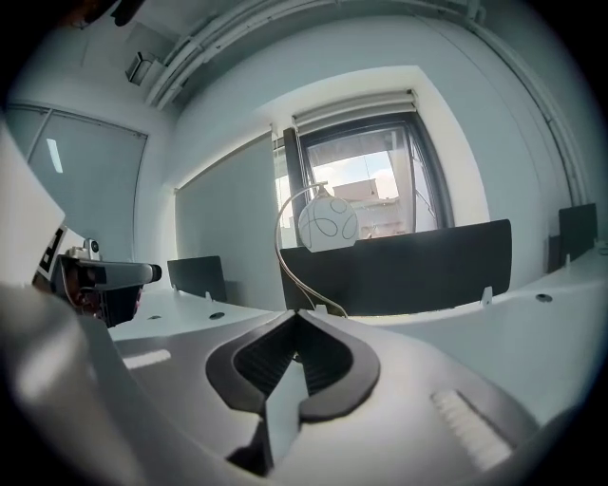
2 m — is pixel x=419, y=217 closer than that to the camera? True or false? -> true
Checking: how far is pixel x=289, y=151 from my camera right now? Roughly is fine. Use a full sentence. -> The z-distance from the camera to pixel x=289, y=151 is 81 cm.
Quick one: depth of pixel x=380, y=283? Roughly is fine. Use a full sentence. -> In this image, the depth of pixel x=380, y=283 is roughly 39 cm.
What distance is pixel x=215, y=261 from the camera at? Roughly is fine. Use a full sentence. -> The camera is separated from pixel x=215, y=261 by 66 cm.
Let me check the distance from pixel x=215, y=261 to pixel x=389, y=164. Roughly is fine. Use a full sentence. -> Between pixel x=215, y=261 and pixel x=389, y=164, the distance is 124 cm.
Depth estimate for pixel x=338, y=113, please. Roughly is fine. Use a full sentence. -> Measured from the camera, pixel x=338, y=113 is 65 cm away.
